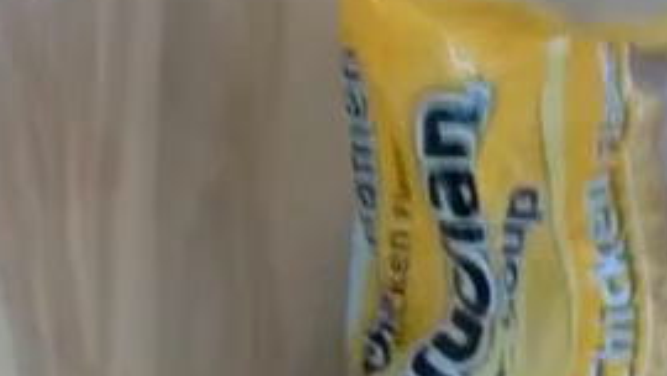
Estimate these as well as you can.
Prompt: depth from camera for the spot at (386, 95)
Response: 5.1 inches

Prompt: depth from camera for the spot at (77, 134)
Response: 6.0 inches

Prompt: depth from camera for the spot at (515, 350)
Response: 5.3 inches

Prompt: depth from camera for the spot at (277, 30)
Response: 6.1 inches

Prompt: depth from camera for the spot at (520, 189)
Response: 5.2 inches

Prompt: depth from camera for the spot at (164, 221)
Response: 6.4 inches

